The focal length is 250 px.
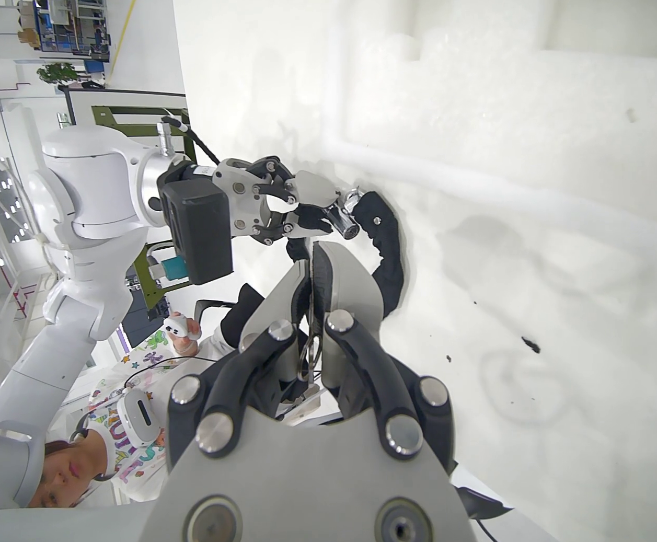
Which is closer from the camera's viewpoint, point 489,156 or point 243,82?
point 489,156

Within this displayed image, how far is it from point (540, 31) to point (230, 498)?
203 millimetres

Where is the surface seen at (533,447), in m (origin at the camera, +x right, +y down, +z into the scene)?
(0.176, 0.151, 0.206)

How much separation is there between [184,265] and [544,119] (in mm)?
221

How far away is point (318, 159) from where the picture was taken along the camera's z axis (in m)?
0.283

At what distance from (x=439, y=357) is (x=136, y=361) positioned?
946 millimetres

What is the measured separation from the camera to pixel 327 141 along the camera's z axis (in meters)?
0.263

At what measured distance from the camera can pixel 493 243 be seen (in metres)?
0.182

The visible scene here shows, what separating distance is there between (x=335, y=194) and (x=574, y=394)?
251 millimetres

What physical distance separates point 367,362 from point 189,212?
0.422 ft

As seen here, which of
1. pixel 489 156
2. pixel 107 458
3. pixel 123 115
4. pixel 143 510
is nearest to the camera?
pixel 489 156

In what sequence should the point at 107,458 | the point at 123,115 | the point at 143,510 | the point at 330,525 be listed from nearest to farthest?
the point at 330,525
the point at 143,510
the point at 107,458
the point at 123,115

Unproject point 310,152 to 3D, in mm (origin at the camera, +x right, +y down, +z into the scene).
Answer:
(-24, -140, 290)

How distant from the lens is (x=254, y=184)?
8.87 inches

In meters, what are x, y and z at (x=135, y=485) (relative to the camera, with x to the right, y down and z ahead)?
(-0.542, 0.607, 0.645)

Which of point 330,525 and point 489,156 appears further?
point 489,156

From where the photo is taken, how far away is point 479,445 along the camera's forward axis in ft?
0.814

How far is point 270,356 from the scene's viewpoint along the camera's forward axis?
0.077m

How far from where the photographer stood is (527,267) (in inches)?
6.73

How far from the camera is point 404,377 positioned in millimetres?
77

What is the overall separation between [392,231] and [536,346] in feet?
0.468

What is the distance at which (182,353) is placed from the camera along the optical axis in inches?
31.89

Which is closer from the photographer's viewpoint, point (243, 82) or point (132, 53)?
point (243, 82)
